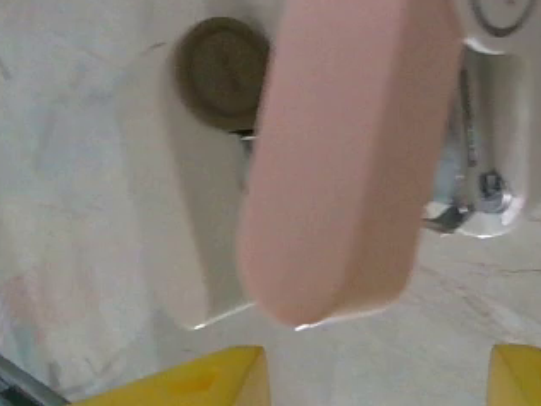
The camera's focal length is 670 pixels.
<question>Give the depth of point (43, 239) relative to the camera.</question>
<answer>Looking through the camera, point (43, 239) is about 14.3 inches away.</answer>
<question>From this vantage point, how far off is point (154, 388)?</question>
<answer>The z-distance from the camera to point (154, 388) is 3.3 inches.</answer>
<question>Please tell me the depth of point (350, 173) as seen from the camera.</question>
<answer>The distance from the camera to point (350, 173) is 3.5 inches.</answer>
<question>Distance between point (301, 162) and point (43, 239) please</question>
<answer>Between point (301, 162) and point (43, 239), the distance is 11.6 inches.</answer>
